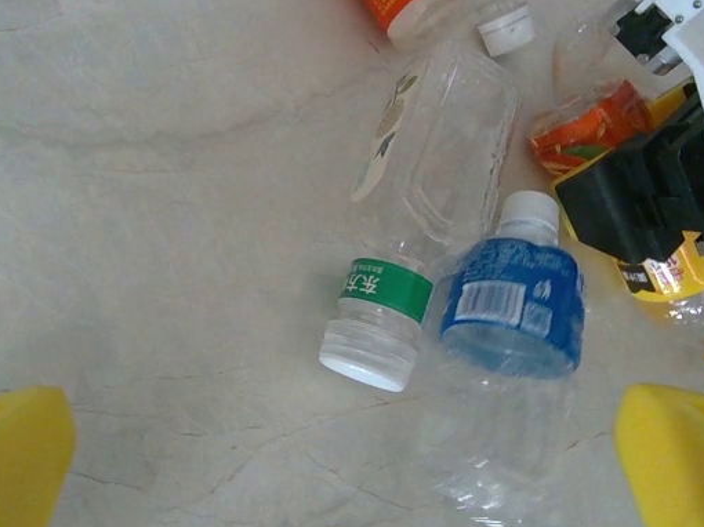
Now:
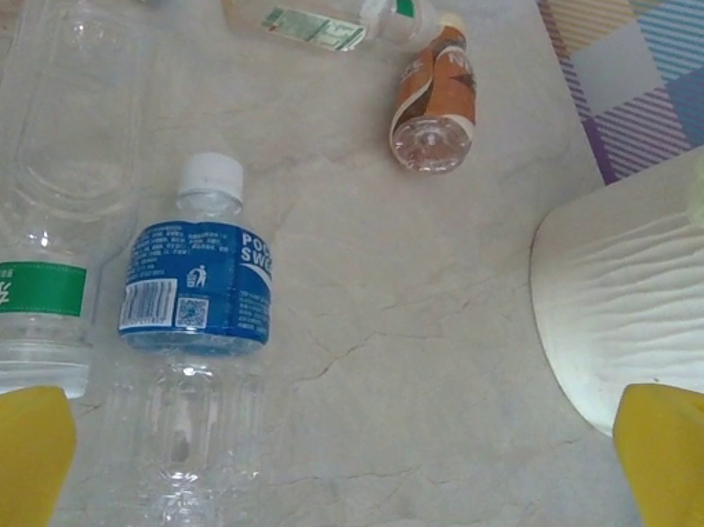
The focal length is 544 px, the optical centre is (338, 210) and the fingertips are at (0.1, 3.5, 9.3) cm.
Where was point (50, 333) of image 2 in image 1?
[394, 328]
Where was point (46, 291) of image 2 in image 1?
[401, 292]
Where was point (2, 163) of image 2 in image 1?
[397, 178]
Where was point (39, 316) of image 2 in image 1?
[388, 311]
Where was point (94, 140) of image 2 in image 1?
[465, 173]
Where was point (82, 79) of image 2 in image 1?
[466, 119]
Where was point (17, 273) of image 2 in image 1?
[385, 272]
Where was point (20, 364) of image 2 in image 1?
[371, 348]
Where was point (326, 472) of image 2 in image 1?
out of view
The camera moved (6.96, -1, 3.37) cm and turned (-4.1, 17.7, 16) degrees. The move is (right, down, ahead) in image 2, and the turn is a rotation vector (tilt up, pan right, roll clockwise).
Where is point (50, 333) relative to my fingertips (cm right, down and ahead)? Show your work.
Match in image 1: (394, 328)
Lens distortion: small
Without the rotation = (394, 328) rotated by (4.1, -17.7, -16) degrees = (252, 292)
Shift in x = 252 - 50 = 202 px
Pixels from centre = 252 - 338 = -86 px
Depth = (focal length * move right - pixels from centre * move ahead) / shift = (544 * 6.96 - (-86) * 3.37) / 202 = (3786.24 - (-289.82)) / 202 = 4076.06 / 202 = 20.2 cm
Right of the camera = (x - centre x) * depth / focal length = (50 - 338) * 20.2 / 544 = -10.7 cm
Down from the camera = (y - centre y) * depth / focal length = (333 - 210) * 20.2 / 544 = 4.6 cm
From the fingertips = (right, down, depth) - fingertips = (-10.7, 4.6, 20.2) - (0.1, 3.5, 9.3) = (-10.8, 1.1, 10.9) cm
Would the fingertips close on that exact spot? no
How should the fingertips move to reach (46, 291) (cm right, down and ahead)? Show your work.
Match in image 1: (401, 292)
Lens distortion: small
Without the rotation = (401, 292) rotated by (4.1, -17.7, -16) degrees = (249, 256)
Shift in x = 249 - 46 = 203 px
Pixels from centre = 249 - 338 = -89 px
Depth = (focal length * move right - pixels from centre * move ahead) / shift = (544 * 6.96 - (-89) * 3.37) / 203 = (3786.24 - (-299.93)) / 203 = 4086.17 / 203 = 20.1 cm
Right of the camera: about -10.9 cm
Down from the camera: about 3.1 cm
From the fingertips = (right, down, depth) - fingertips = (-10.9, 3.1, 20.1) - (0.1, 3.5, 9.3) = (-11.0, -0.4, 10.8) cm
Would the fingertips close on that exact spot? no
